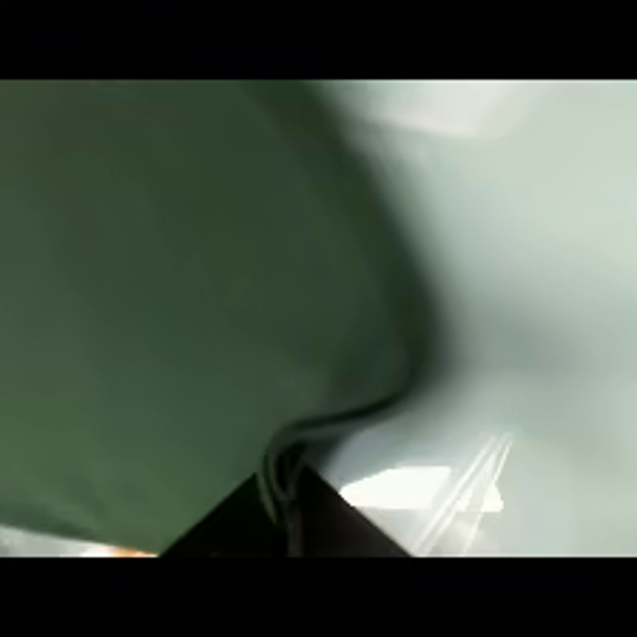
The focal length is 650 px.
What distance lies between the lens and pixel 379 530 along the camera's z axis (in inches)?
5.73

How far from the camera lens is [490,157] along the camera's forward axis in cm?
14.0

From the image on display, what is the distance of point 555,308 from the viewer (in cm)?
14.7

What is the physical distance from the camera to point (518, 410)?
16.7 cm

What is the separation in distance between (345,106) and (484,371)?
0.245 feet

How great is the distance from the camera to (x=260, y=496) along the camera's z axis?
165mm

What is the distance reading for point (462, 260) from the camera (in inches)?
6.16

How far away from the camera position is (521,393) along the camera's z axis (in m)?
0.164

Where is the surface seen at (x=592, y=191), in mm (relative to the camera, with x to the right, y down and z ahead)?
(62, -32, 129)

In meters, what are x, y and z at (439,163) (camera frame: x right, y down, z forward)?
(0.037, -0.043, 0.148)

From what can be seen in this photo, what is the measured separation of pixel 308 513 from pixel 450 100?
0.324 feet

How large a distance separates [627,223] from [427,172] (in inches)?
1.73

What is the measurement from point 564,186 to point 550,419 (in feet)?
0.194

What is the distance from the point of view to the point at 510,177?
139 millimetres

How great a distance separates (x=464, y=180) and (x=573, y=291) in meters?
0.034

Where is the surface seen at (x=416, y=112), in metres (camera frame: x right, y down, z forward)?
(0.031, -0.054, 0.146)

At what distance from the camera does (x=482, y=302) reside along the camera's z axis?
0.159 meters
